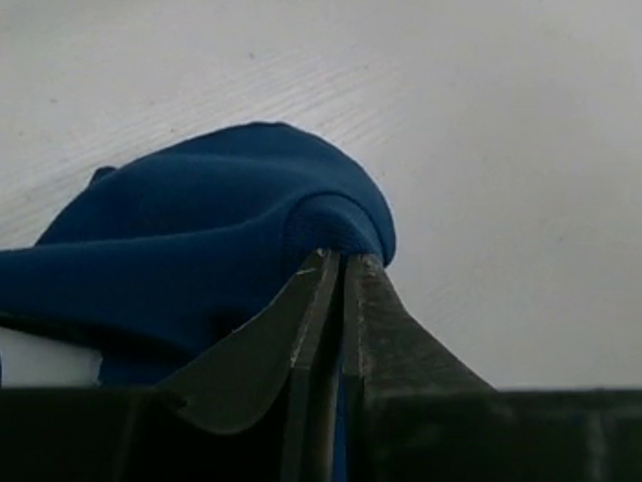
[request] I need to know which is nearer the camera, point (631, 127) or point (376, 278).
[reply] The closer one is point (376, 278).
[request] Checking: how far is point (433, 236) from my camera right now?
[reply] Looks like 370 mm.
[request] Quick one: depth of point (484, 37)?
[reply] Roughly 418 mm from the viewpoint.
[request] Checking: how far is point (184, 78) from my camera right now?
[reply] Depth: 365 mm.
